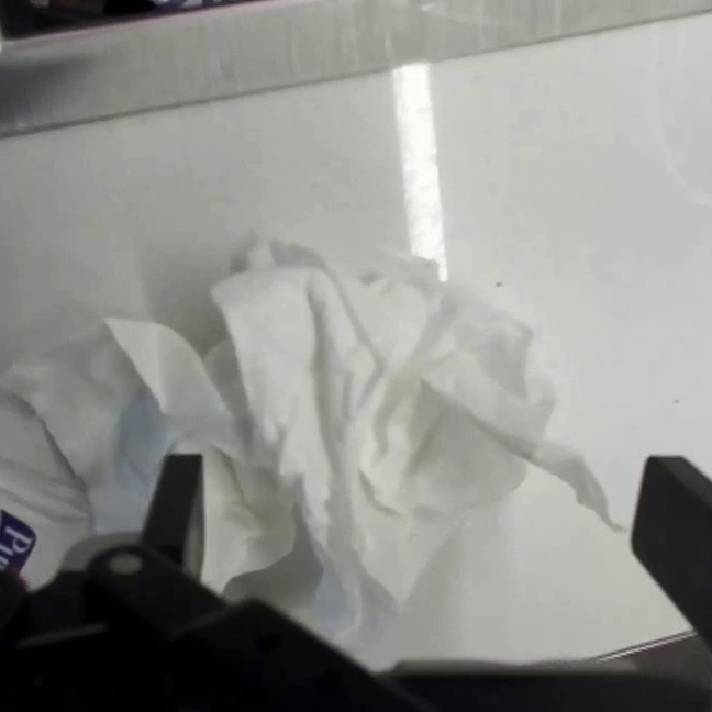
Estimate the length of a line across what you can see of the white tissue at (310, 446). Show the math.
Real span: about 9.0 cm
Opposite edges: (227, 278), (392, 612)
Span in the image = sqrt((392 - 227)^2 + (612 - 278)^2) = 373 px
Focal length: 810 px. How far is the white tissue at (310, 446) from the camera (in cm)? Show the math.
Depth = focal length * real span / span in the image = 810 * 9.0 / 373 = 19.5 cm
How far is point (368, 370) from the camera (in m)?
0.183
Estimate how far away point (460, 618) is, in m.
0.242
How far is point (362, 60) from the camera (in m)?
0.181
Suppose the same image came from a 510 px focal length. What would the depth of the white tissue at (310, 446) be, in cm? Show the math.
Depth = focal length * real span / span in the image = 510 * 9.0 / 373 = 12.3 cm
